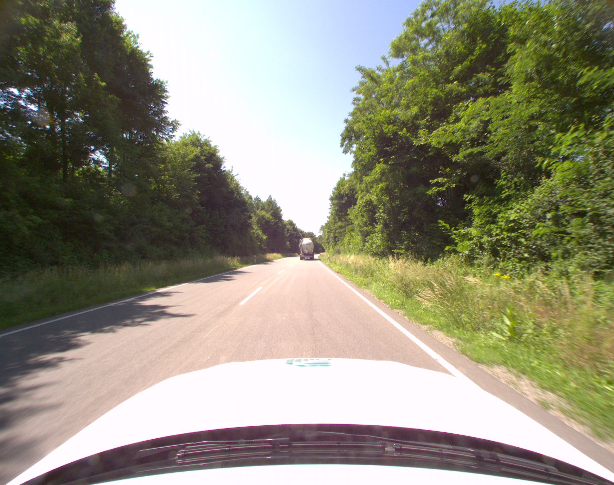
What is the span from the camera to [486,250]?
1078 cm

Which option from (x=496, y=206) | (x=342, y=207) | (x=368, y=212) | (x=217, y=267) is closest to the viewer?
(x=496, y=206)

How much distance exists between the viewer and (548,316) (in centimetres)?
474

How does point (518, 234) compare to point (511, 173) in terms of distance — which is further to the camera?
point (511, 173)

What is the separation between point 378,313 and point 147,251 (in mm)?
17429

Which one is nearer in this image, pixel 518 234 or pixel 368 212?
pixel 518 234

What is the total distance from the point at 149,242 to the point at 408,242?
726 inches

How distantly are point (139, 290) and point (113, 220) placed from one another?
8.44 metres

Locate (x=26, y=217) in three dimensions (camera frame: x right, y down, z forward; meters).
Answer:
(-10.57, -0.91, 10.72)

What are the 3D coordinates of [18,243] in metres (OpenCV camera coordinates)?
(-11.38, 0.05, 11.18)

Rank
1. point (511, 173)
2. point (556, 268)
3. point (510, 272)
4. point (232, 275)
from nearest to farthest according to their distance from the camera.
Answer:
point (556, 268) → point (510, 272) → point (511, 173) → point (232, 275)

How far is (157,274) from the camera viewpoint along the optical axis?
14713mm

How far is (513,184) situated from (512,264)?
335cm

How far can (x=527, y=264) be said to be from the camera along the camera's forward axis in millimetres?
8486

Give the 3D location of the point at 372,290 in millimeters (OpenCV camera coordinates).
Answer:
(2502, 1855, 11039)

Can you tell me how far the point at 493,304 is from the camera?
17.2 ft

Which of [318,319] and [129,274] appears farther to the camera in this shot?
[129,274]

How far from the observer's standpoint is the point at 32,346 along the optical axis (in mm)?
4622

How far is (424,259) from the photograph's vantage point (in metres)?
15.6

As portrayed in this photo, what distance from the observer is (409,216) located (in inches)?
746

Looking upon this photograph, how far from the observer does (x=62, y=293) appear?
8599mm

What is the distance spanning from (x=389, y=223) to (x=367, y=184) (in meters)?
3.72

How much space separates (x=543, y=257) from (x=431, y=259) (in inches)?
271
